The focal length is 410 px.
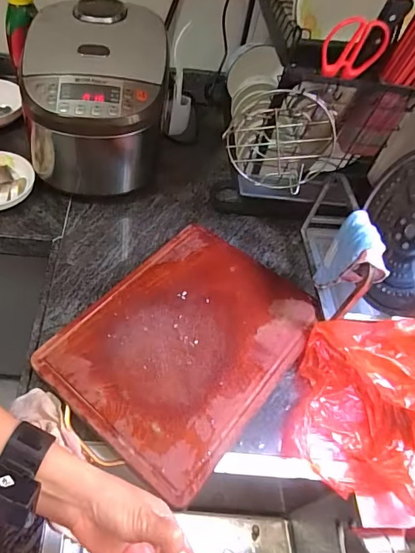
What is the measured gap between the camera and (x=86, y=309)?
0.627 metres

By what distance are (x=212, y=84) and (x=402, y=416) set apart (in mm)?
846

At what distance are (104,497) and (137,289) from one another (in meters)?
0.351

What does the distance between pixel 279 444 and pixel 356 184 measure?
45.1 centimetres

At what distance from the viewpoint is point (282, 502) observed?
26.12 inches

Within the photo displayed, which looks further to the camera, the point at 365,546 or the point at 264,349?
the point at 264,349

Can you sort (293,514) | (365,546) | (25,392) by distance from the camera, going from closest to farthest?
1. (365,546)
2. (25,392)
3. (293,514)

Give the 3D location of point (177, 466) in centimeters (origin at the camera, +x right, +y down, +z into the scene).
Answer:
(-4.6, 23.2, 51.1)

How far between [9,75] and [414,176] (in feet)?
3.215

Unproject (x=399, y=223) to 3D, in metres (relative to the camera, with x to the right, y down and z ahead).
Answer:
(0.276, -0.083, 0.695)

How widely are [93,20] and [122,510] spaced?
2.501 ft

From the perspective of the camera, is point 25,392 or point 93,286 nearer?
point 25,392

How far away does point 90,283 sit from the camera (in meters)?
0.672

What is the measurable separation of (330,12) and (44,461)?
73.3 centimetres

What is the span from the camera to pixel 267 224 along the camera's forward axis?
32.97 inches

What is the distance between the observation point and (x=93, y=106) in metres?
0.634

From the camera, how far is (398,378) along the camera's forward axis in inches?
24.18

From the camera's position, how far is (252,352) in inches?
24.82

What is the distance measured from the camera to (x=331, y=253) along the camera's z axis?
649mm

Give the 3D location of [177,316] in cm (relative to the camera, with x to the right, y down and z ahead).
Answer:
(-5.8, 6.1, 63.6)

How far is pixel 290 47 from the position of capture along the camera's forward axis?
23.94 inches

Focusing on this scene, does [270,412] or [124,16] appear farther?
[124,16]

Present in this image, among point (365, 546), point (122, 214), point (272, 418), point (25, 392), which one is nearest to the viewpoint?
point (365, 546)
